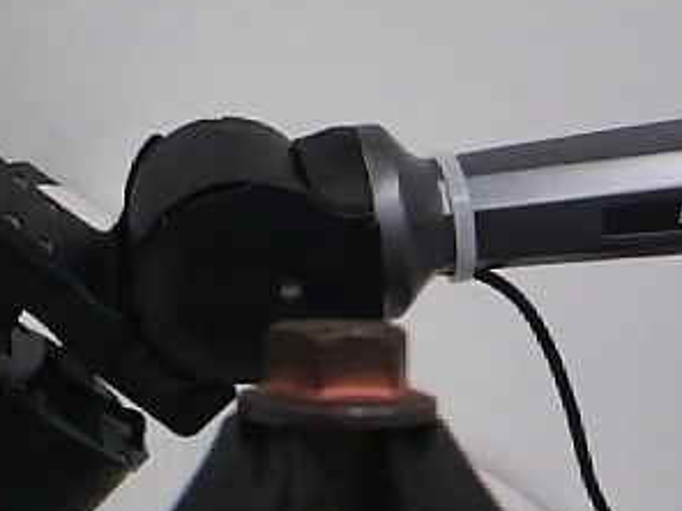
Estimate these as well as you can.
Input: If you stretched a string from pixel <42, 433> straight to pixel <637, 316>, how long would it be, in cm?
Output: 52.7 cm
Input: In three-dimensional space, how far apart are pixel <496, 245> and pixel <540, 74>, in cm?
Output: 42.1 cm
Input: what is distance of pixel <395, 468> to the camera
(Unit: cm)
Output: 10.4 cm
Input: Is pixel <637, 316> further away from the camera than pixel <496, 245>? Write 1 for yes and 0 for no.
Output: 1
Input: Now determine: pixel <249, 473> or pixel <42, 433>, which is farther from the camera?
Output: pixel <42, 433>
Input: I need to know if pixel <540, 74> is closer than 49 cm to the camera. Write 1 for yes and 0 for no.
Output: 0
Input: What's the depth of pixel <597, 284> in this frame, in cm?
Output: 75.4 cm
